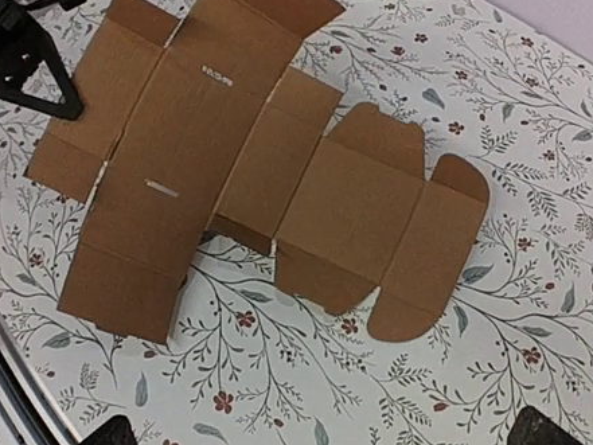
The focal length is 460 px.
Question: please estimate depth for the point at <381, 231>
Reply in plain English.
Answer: I'd say 35.7 cm.

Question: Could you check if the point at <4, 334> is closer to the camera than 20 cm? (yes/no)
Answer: No

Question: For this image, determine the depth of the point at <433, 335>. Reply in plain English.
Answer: Roughly 36.7 cm.

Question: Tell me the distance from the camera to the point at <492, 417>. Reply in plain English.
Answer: The point at <492, 417> sits about 33.2 cm away.

